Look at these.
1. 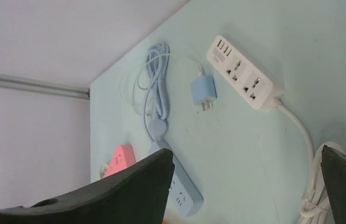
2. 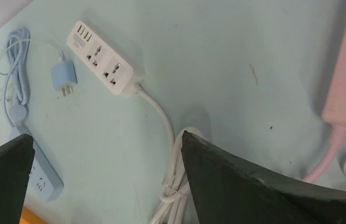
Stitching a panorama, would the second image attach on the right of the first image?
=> yes
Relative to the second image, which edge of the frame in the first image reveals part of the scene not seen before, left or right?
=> left
